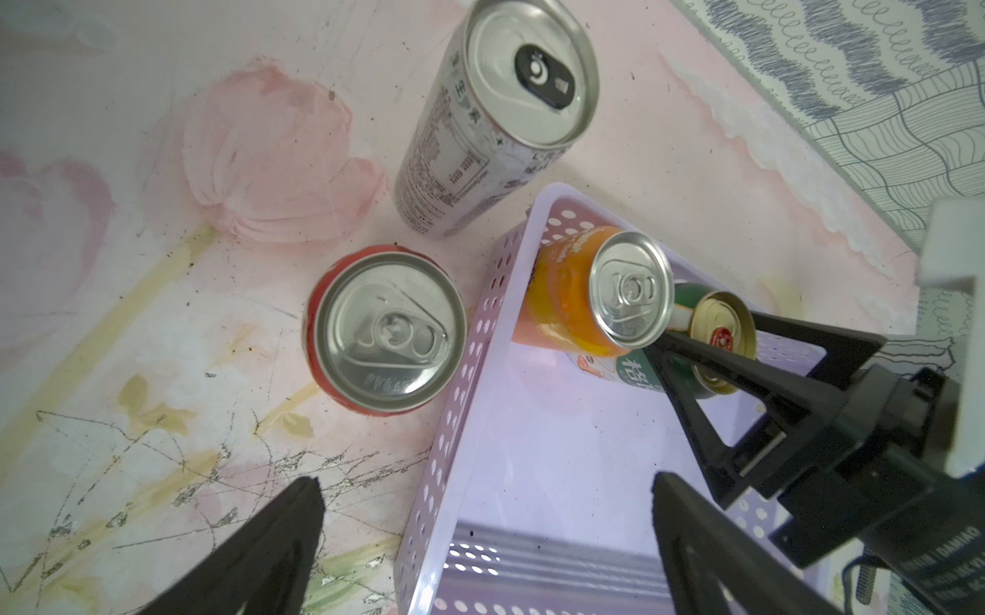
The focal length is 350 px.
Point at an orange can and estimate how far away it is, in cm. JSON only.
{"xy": [600, 291], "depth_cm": 16.3}
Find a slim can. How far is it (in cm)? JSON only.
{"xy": [385, 329], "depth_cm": 12.7}
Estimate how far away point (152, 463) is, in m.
0.186
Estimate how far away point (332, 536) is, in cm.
21.8
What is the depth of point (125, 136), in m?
0.189
